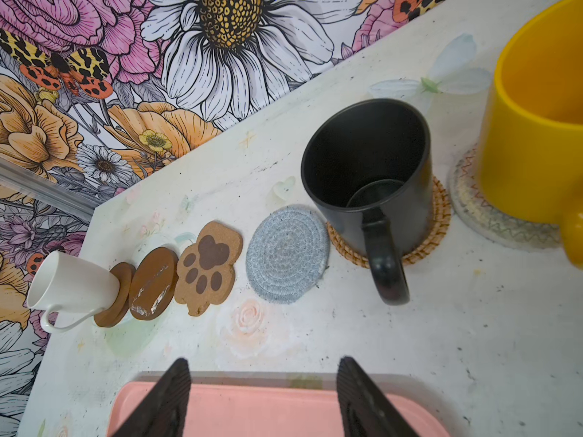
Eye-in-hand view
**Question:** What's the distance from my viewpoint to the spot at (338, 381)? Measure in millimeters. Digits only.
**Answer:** 91

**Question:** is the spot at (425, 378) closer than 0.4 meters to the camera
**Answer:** Yes.

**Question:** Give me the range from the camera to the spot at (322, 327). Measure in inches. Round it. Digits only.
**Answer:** 9

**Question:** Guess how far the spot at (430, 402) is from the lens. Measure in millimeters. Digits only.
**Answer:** 180

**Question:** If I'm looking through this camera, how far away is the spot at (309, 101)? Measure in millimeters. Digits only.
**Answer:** 377

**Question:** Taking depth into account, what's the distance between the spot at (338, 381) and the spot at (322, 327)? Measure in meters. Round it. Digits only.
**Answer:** 0.15

